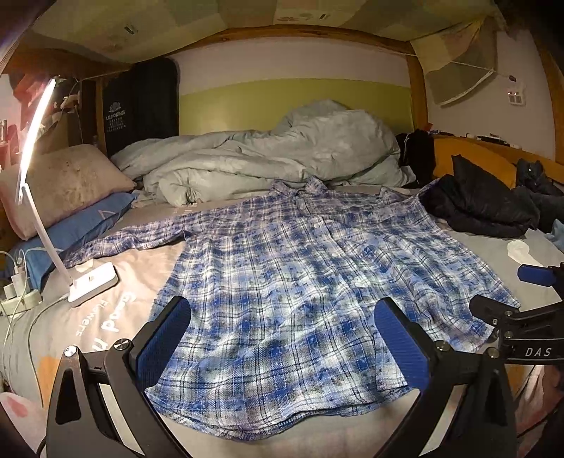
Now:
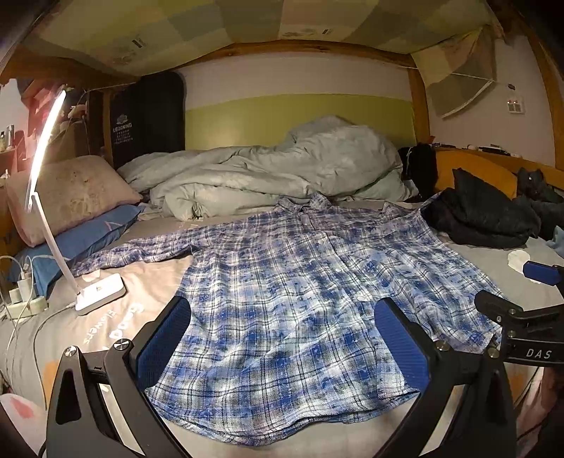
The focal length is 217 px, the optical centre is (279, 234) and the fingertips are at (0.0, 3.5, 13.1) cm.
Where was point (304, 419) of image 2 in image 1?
[301, 412]
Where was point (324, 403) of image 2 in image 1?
[322, 396]
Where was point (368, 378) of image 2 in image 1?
[367, 369]
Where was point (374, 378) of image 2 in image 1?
[373, 369]
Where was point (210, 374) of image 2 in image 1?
[202, 365]
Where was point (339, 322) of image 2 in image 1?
[336, 309]
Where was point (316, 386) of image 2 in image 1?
[312, 377]
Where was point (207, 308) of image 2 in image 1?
[199, 295]
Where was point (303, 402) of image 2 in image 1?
[299, 395]
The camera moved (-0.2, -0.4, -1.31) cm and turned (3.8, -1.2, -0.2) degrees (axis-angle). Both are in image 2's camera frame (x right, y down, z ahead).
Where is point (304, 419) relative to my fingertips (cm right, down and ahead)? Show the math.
Match in image 1: (301, 412)
Lens distortion: too large to triangulate
Depth ≈ 14.5 cm
Right of the camera ≈ 2.3 cm
Down from the camera ≈ 17.0 cm
Offset = (right, down, depth) - fingertips = (2.3, 17.0, 14.5) - (0.0, 3.5, 13.1) = (2.3, 13.5, 1.4) cm
Would the fingertips close on that exact spot? no
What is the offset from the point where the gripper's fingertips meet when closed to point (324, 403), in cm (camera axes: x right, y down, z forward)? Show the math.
Match in image 1: (322, 396)
Lens distortion: too large to triangulate
Depth ≈ 15.6 cm
Right of the camera ≈ 4.2 cm
Down from the camera ≈ 16.0 cm
Offset = (right, down, depth) - fingertips = (4.2, 16.0, 15.6) - (0.0, 3.5, 13.1) = (4.2, 12.5, 2.5) cm
Would the fingertips close on that exact spot? no
